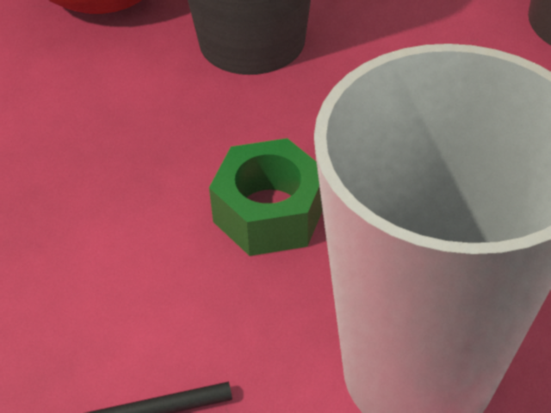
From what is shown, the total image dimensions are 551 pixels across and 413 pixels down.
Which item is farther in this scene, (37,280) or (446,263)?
(37,280)

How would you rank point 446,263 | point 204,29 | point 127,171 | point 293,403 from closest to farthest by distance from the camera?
point 446,263 < point 293,403 < point 127,171 < point 204,29

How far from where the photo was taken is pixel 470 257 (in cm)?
20.9

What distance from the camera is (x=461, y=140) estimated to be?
0.27 metres

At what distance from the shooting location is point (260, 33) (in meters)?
0.39

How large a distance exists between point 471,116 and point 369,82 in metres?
0.04

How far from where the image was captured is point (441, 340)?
0.24 metres

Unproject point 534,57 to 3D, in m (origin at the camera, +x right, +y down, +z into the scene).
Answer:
(0.116, -0.067, 0.418)

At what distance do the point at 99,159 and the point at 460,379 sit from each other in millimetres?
186

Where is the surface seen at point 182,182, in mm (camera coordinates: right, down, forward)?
(-37, -9, 374)

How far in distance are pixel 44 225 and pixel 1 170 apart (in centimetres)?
3.7

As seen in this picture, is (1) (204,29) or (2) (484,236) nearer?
(2) (484,236)

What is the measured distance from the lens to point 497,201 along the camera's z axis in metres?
0.28

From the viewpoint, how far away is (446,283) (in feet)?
0.72

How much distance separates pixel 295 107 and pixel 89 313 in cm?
12.9

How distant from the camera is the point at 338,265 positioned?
9.75 inches

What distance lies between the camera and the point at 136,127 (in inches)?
15.56
